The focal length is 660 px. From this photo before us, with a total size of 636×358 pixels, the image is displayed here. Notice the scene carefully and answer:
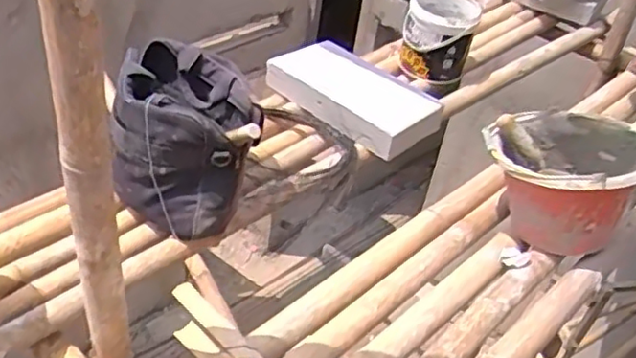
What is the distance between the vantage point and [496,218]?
1.43 meters

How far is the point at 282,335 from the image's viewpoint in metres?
1.14

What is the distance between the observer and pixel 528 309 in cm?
121.1

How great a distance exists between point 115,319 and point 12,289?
0.25m

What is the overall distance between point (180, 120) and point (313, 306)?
1.320ft

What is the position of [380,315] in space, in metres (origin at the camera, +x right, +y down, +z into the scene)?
(0.109, 0.237, 1.160)

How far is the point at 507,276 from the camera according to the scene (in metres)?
1.27

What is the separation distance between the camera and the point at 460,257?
1332 mm

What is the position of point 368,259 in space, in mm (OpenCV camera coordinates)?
(94, 152, 1253)

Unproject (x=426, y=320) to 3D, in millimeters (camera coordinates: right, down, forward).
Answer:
(193, 251, 1188)

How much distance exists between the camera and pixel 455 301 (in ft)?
4.02

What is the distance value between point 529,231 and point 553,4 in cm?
125.0

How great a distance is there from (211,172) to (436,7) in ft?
3.22

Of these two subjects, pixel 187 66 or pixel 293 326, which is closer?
pixel 293 326

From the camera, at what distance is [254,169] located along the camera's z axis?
137.1cm

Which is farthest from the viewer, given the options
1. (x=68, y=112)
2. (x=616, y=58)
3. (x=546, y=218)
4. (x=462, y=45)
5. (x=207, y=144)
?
(x=616, y=58)

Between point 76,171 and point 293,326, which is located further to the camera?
point 293,326

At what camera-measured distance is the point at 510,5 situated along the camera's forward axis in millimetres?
2249

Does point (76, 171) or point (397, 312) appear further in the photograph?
point (397, 312)

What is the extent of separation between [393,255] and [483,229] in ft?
0.78

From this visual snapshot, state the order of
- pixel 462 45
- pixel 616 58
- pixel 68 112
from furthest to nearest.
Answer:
pixel 616 58, pixel 462 45, pixel 68 112

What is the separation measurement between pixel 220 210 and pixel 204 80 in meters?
0.26

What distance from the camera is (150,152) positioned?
3.771 feet
